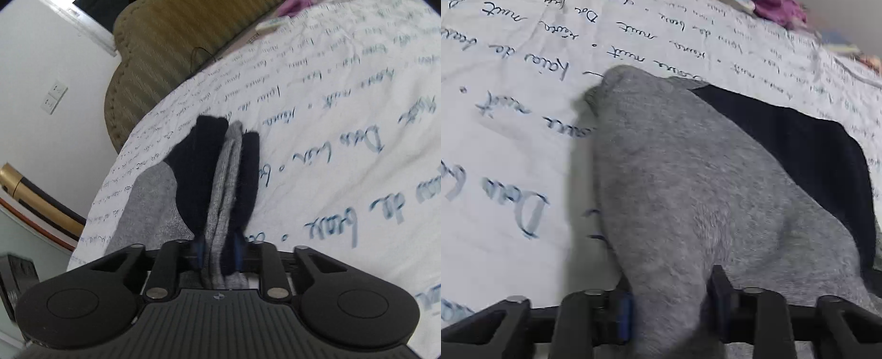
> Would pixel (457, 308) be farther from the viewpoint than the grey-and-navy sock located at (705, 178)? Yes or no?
No.
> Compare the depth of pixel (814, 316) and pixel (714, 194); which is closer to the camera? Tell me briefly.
The nearer one is pixel (814, 316).
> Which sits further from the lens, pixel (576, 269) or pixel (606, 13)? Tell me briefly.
Pixel (606, 13) is further.
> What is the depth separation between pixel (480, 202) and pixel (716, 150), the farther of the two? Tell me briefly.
Pixel (716, 150) sits 41 millimeters further back.
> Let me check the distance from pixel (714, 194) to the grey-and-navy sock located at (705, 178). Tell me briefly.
Close to 10 millimeters.
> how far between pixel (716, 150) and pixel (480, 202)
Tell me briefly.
Somewhere around 118 millimeters.
